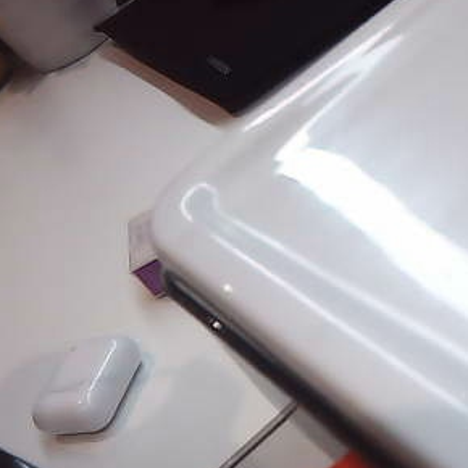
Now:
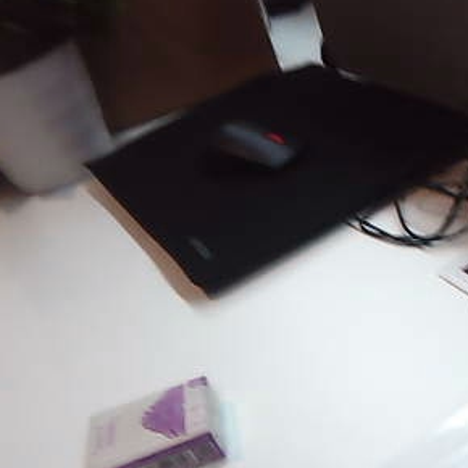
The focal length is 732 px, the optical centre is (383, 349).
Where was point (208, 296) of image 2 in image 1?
[232, 114]
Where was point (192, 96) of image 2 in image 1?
out of view
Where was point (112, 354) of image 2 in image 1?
[144, 182]
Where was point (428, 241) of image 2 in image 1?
hidden
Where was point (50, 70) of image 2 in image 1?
out of view
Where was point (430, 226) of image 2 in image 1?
hidden
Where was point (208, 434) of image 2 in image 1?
hidden
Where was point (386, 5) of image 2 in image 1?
out of view
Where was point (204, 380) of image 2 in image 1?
hidden
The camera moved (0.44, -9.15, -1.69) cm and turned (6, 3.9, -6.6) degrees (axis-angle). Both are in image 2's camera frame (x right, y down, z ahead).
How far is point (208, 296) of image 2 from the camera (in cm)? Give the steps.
Same point in image 1: (232, 114)
Lens distortion: small
With the camera's turn undone = (232, 114) rotated by (-6, -3.9, 6.6) degrees = (208, 175)
Shift in y = 175 - 296 = -121 px
Pixels from centre = 175 - 349 = -174 px
Depth = (focal length * move down - pixels from centre * move ahead) / shift = (732 * (-9.15) - (-174) * (-1.69)) / (-121) = (-6697.8 - 294.06) / (-121) = -6991.86 / (-121) = 57.8 cm
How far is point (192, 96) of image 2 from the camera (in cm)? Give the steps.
Same point in image 1: out of view, so can't triangulate
Depth by eye: about 91.8 cm
